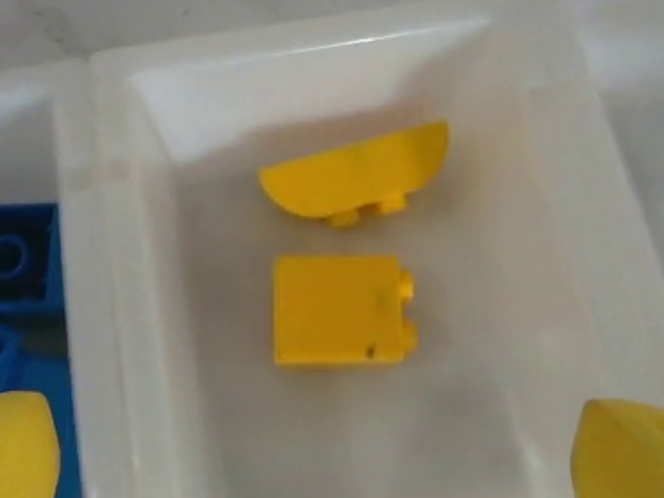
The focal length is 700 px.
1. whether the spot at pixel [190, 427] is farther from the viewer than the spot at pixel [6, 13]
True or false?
false
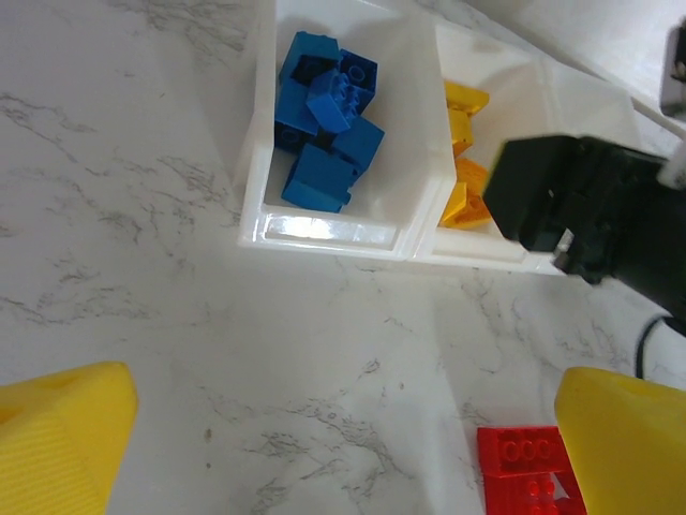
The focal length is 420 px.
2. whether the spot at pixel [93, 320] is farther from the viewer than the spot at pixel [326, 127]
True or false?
false
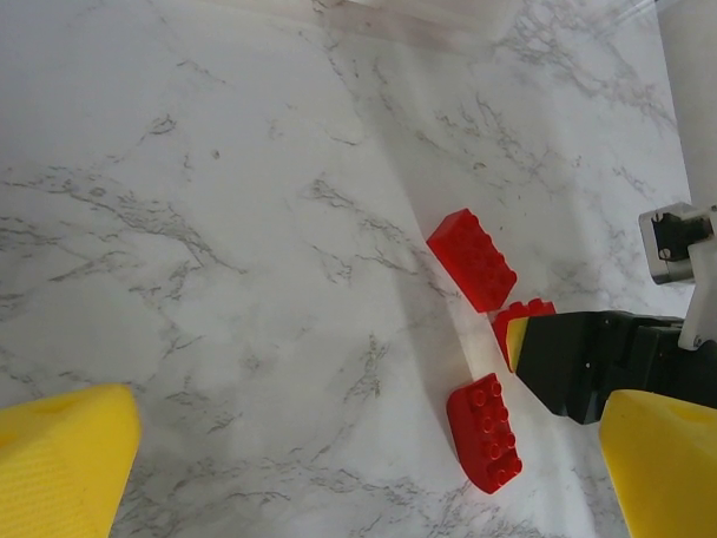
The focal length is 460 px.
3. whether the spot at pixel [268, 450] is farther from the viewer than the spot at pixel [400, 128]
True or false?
false
